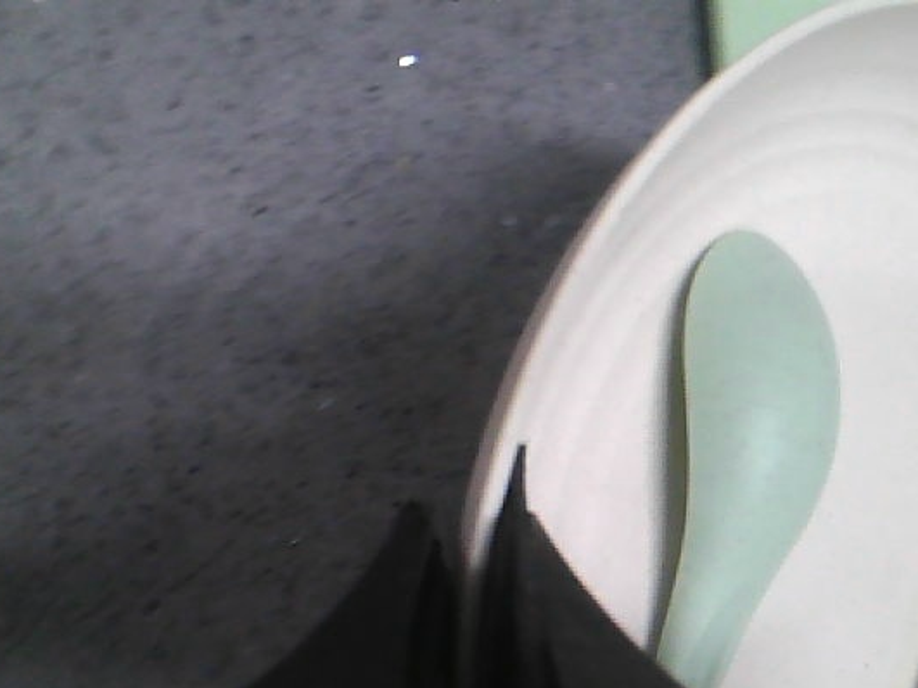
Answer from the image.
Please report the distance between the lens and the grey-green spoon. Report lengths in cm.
17.7 cm
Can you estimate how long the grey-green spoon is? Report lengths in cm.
8.3 cm
